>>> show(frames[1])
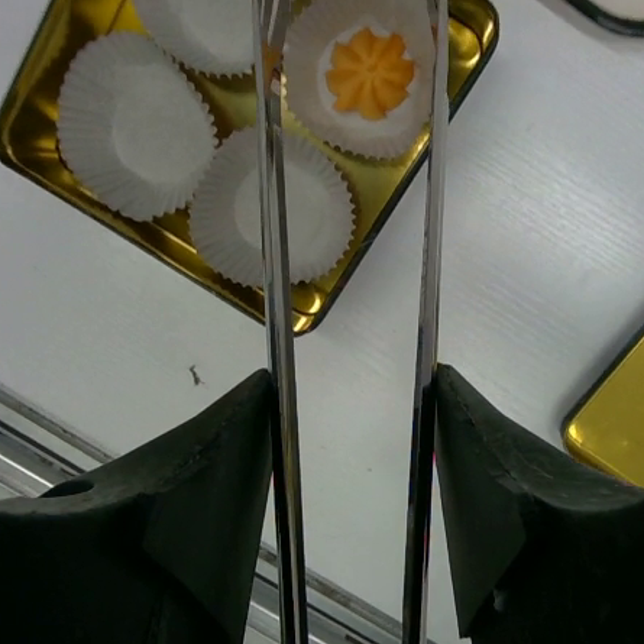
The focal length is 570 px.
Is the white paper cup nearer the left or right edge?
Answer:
left
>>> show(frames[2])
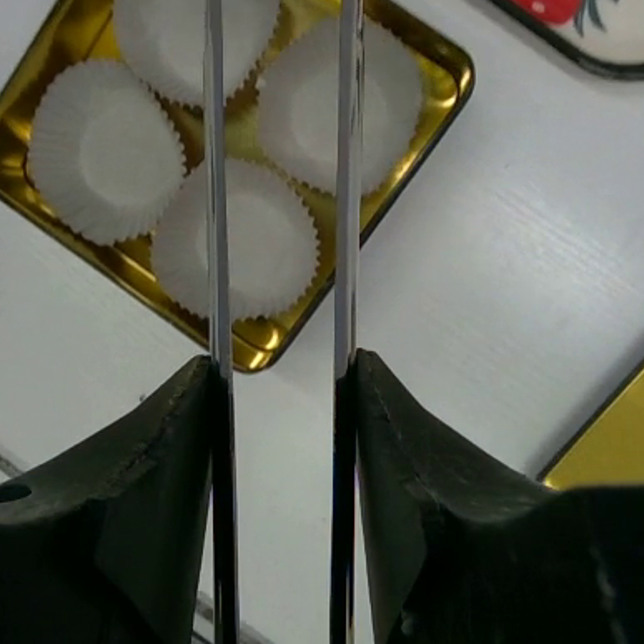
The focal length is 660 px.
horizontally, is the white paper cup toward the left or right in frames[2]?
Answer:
left
